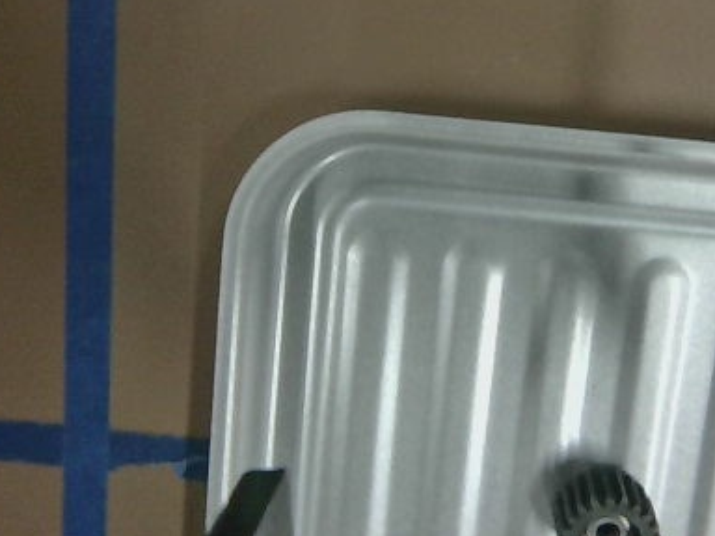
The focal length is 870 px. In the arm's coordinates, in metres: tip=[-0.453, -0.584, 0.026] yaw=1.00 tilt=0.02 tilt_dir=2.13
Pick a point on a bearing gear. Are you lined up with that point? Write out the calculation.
Bearing gear: pixel (606, 525)
Where the gripper would land: (537, 423)
Error right in the image ≈ 0.014 m
Error up in the image ≈ -0.022 m
Image right, in the arm's axes = (cos(yaw), sin(yaw)) = (cos(1.00), sin(1.00)) = (0.540, 0.841)
Image up, in the arm's axes = (-sin(yaw), cos(yaw)) = (-0.841, 0.540)
Move = error right * image right + error up * image up = 0.014 * (0.540, 0.841) + (-0.022) * (-0.841, 0.540) = (0.026, 0.000) m
Goal = tip + move = (-0.453, -0.584) + (0.026, 0.000) = (-0.427, -0.584) m
Length of the move = sqrt(0.026^2 + 0.000^2) = 0.026 m
Lined up (within 0.02 m)? 0.026 >= 0.02, so no
